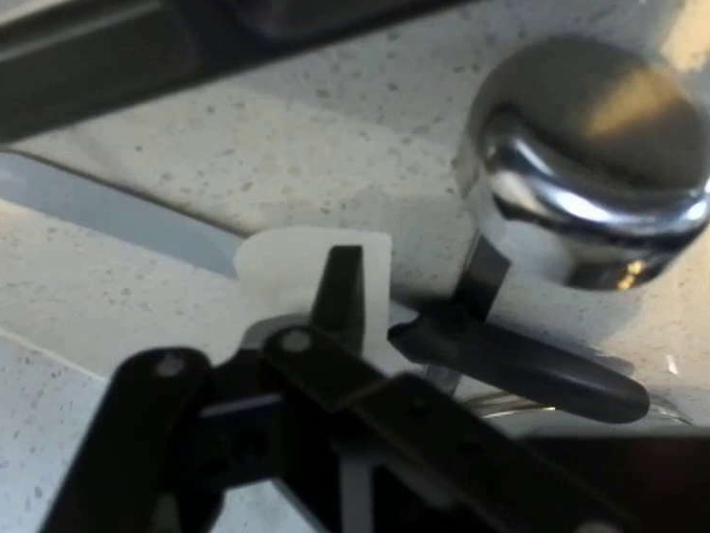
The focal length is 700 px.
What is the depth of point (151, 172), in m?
0.202
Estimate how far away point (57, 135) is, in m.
0.188
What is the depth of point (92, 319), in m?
0.276
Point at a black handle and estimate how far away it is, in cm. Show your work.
Pixel: (505, 359)
Opposite edges: (511, 391), (529, 338)
Apparent size = √((529 - 511)² + (391 - 338)²) = 56 px
Real size ≈ 2.3 cm
Depth = focal length · real size / apparent size = 700 · 2.3 / 56 = 28.7 cm
